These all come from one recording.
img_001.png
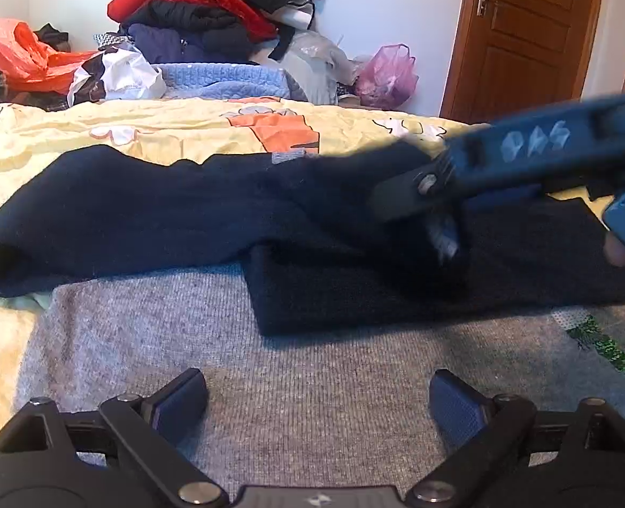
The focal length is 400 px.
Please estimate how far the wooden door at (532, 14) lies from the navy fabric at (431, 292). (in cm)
244.3
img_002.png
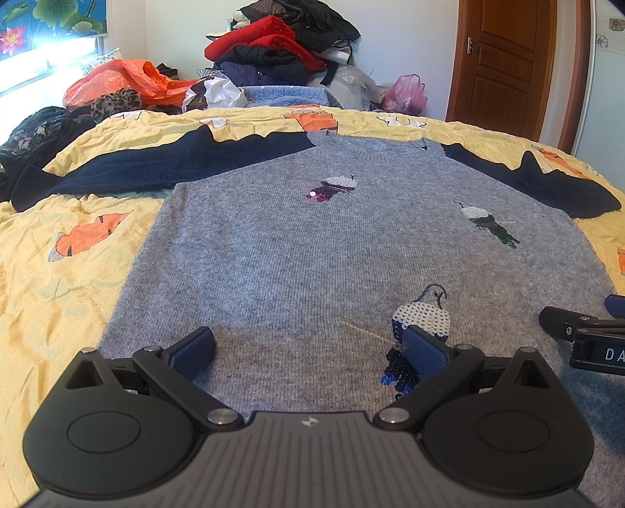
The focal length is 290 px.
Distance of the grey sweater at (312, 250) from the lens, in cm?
19.3
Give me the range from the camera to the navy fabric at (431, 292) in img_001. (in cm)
19.5
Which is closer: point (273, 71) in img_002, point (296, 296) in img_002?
point (296, 296) in img_002
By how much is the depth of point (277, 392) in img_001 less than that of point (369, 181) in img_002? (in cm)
14.6
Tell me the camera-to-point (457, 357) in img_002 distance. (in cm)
8.4
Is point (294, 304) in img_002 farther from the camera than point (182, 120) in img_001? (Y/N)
N.
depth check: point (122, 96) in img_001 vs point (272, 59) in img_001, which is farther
point (272, 59) in img_001
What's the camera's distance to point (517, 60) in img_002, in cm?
144.6
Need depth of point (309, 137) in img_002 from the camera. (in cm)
37.9
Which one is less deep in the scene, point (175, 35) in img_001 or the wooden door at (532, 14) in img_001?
point (175, 35) in img_001
